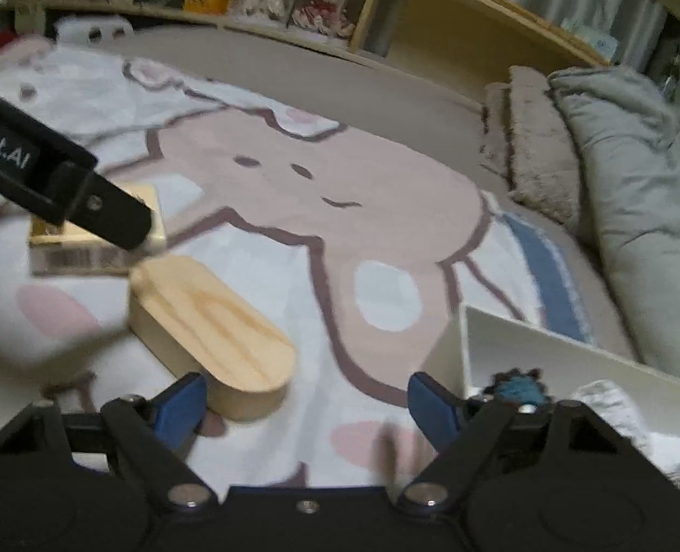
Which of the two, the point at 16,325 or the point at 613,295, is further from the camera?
the point at 613,295

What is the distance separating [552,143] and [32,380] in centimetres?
72.0

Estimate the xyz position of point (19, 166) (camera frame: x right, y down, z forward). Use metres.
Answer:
(-0.075, -0.026, 0.070)

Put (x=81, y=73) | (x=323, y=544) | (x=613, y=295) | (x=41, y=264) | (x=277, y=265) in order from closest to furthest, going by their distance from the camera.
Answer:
(x=323, y=544) → (x=41, y=264) → (x=277, y=265) → (x=81, y=73) → (x=613, y=295)

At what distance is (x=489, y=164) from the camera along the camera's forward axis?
26.07 inches

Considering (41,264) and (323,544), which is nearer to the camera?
(323,544)

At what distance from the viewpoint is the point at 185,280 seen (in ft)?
0.58

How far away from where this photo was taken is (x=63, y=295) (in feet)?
0.54

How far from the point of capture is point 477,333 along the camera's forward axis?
190 mm

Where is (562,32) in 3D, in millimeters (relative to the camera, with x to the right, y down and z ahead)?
(549, -583, 739)

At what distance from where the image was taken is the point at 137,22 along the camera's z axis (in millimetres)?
855

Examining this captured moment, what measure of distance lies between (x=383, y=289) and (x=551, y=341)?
0.11m

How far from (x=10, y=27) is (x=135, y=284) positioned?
1587mm

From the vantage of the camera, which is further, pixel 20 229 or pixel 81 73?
pixel 81 73

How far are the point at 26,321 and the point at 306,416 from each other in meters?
0.14

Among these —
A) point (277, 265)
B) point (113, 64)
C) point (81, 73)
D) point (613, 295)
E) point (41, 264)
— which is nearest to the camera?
point (41, 264)

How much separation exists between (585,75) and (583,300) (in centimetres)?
42.3

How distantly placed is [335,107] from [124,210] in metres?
0.51

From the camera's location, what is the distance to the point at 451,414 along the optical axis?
105 millimetres

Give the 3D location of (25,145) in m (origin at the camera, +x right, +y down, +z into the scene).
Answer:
(-0.073, -0.031, 0.070)

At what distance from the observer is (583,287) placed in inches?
16.81

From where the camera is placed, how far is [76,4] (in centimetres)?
81.3

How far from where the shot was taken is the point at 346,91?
66.2 cm
